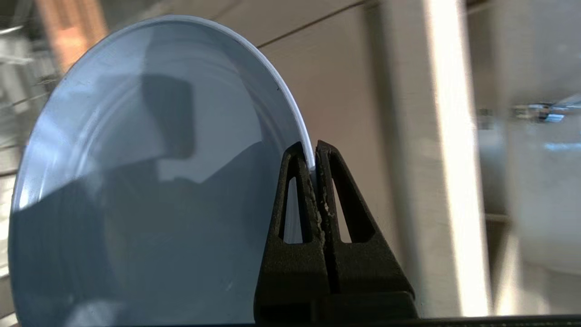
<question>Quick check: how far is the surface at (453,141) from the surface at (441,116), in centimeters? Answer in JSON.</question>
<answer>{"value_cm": 3.4}</answer>
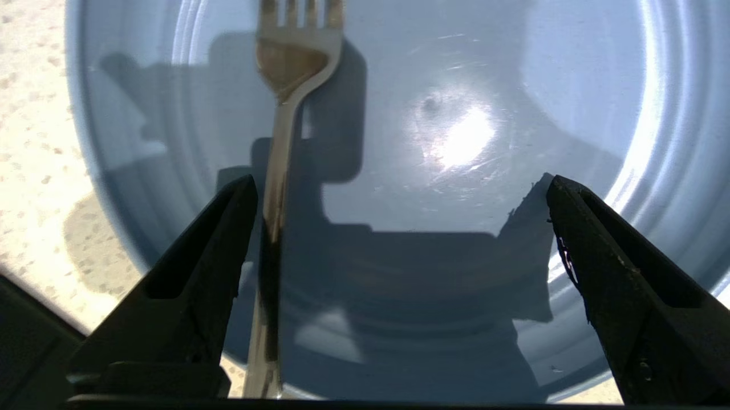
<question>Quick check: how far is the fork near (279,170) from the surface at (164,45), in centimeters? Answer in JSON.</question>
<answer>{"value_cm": 4.9}</answer>
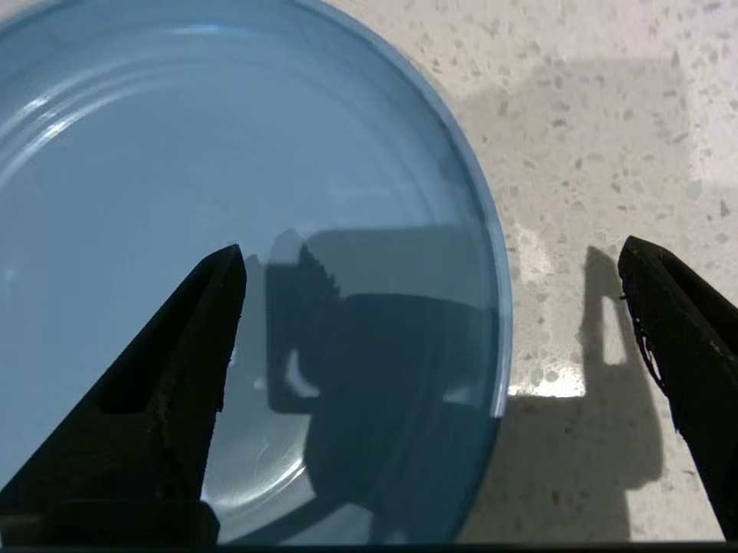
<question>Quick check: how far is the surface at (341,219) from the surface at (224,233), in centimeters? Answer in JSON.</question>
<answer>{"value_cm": 3.7}</answer>
